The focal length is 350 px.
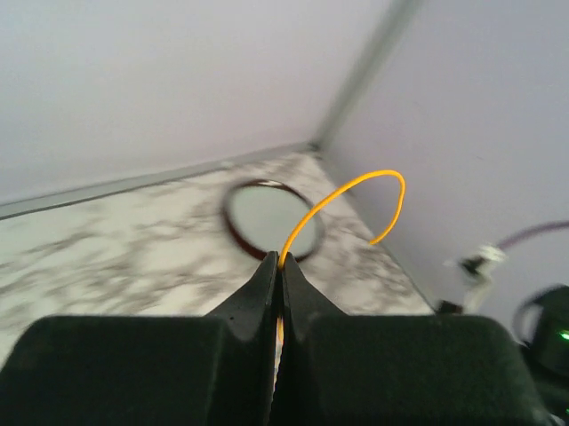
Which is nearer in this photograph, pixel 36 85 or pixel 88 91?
pixel 36 85

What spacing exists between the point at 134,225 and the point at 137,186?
0.300 feet

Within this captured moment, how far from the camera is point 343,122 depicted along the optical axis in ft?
2.892

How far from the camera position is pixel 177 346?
32mm

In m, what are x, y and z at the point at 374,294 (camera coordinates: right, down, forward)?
(0.182, 0.161, 0.699)

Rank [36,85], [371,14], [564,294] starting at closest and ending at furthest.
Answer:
1. [564,294]
2. [36,85]
3. [371,14]

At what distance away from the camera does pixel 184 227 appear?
62.9 centimetres

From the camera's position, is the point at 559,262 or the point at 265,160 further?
the point at 265,160

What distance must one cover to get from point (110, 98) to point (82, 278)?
270 mm

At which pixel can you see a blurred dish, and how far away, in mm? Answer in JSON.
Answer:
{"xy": [266, 213], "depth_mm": 689}

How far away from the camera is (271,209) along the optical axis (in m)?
0.699

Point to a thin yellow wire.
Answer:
(342, 190)

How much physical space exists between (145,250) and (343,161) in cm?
55.2

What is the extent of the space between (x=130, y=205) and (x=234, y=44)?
0.326 meters

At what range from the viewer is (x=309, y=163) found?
863 mm

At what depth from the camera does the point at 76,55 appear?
17.04 inches

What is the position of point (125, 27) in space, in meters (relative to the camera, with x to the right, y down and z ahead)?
(-0.202, -0.237, 0.438)

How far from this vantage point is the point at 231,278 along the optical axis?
605 millimetres

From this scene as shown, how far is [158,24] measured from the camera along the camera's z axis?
458 millimetres
